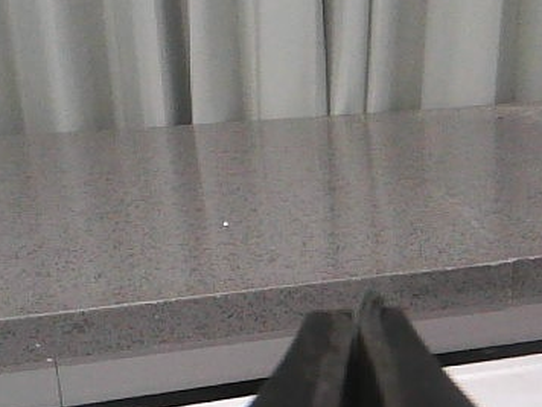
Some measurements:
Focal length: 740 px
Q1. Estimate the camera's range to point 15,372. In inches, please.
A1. approximately 23.6 in

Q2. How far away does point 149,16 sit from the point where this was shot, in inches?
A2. approximately 43.7 in

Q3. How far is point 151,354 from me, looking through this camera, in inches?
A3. approximately 23.9 in

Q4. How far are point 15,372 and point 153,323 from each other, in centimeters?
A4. approximately 10.8 cm

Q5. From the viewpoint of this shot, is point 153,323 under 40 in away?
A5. yep

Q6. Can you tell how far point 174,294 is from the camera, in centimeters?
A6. approximately 59.2 cm

